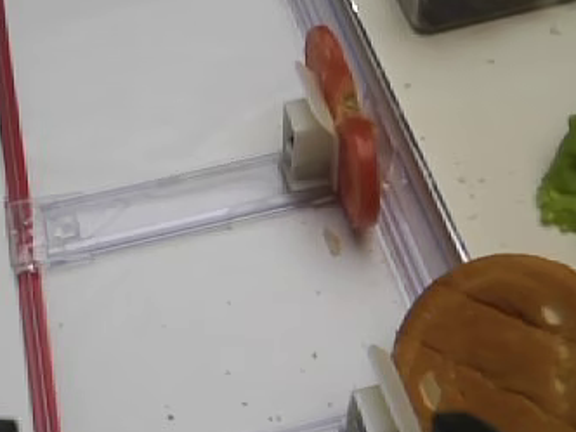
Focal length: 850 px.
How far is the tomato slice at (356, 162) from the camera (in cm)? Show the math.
Actual size ≈ 4.6 cm
Edges: (352, 117), (362, 227)
Apparent size = √((362 − 352)² + (227 − 117)²) = 110 px
Distance from the camera = focal length × actual size / apparent size = 850 × 4.6 / 110 = 35.5 cm
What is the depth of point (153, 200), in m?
0.405
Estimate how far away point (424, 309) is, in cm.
32.5
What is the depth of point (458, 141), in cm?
40.8
